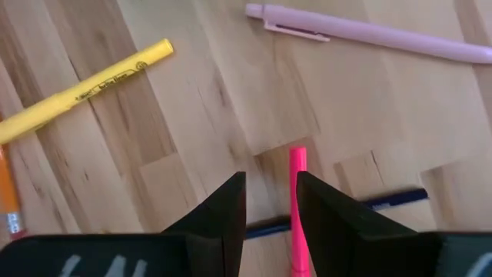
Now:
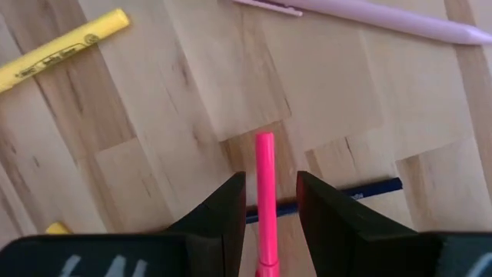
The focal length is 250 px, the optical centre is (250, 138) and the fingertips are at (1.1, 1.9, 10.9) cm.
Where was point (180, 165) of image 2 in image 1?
[216, 178]
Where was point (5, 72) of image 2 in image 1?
[67, 96]
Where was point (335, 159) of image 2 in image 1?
[362, 171]
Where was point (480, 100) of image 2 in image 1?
out of view
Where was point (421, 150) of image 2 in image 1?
[443, 162]
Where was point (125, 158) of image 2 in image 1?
[166, 171]
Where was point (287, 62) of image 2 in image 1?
[315, 83]
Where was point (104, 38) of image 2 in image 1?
[152, 64]
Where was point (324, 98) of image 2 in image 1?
[350, 115]
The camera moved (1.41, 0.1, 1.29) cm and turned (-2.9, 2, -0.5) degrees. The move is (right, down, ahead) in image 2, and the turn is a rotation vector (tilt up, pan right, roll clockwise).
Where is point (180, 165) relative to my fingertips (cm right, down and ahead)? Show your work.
In image 1: (216, 178)
Lens distortion: small
With the camera's turn undone = (216, 178) rotated by (2.9, -2, 0.5) degrees = (207, 165)
Disparity in x = 207 - 180 = 27 px
Pixels from centre = 207 - 250 = -43 px
Depth = (focal length × move right - pixels from centre × move ahead) / disparity = (250 × 1.41 - (-43) × 1.29) / 27 = (352.5 - (-55.47)) / 27 = 407.97 / 27 = 15.1 cm
Right of the camera = (x - centre x) × depth / focal length = (180 - 250) × 15.1 / 250 = -4.2 cm
Down from the camera = (y - centre y) × depth / focal length = (165 - 138) × 15.1 / 250 = 1.6 cm
Offset = (right, down, depth) - fingertips = (-4.2, 1.6, 15.1) - (1.1, 1.9, 10.9) = (-5.3, -0.3, 4.2) cm
Would closing now pinch that exact spot? no
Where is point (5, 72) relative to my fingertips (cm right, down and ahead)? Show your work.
In image 1: (67, 96)
Lens distortion: small
With the camera's turn undone = (67, 96) rotated by (2.9, -2, 0.5) degrees = (52, 80)
Disparity in x = 52 - 5 = 47 px
Pixels from centre = 52 - 250 = -198 px
Depth = (focal length × move right - pixels from centre × move ahead) / disparity = (250 × 1.41 - (-198) × 1.29) / 47 = (352.5 - (-255.42)) / 47 = 607.92 / 47 = 12.9 cm
Right of the camera ≈ -12.8 cm
Down from the camera ≈ -3.4 cm
Offset = (right, down, depth) - fingertips = (-12.8, -3.4, 12.9) - (1.1, 1.9, 10.9) = (-13.9, -5.3, 2.0) cm
Would closing now pinch that exact spot? no
